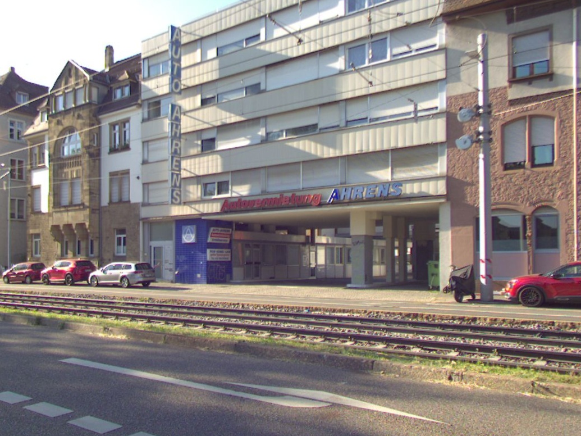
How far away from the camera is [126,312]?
1607cm

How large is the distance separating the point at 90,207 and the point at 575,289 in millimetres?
29884

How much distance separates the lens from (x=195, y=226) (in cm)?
3421

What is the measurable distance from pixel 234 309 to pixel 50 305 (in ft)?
23.4

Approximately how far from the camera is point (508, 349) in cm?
979

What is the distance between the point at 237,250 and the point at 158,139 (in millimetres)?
8752

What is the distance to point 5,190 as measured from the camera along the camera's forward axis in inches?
1917

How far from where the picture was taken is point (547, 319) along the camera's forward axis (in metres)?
15.0

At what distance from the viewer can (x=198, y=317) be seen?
50.5ft

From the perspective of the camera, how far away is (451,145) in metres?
26.4

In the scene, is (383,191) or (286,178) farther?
(286,178)

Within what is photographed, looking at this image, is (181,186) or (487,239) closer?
(487,239)

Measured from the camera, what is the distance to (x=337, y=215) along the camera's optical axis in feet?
105

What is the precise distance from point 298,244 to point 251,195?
1117 centimetres

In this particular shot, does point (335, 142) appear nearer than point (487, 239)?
No

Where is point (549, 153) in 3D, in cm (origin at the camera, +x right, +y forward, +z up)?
(1212, 2976, 295)

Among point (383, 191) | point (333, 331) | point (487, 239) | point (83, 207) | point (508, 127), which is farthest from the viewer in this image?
point (83, 207)

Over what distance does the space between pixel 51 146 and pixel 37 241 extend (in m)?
8.03

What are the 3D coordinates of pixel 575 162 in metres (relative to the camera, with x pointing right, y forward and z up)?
(10.66, 23.91, 2.02)

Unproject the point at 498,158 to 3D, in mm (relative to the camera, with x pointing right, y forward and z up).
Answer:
(8434, 25369, 2375)

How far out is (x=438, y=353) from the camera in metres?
9.91

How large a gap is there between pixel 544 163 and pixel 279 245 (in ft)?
56.3

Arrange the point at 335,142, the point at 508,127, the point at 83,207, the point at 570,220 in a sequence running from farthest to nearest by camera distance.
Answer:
the point at 83,207
the point at 335,142
the point at 508,127
the point at 570,220
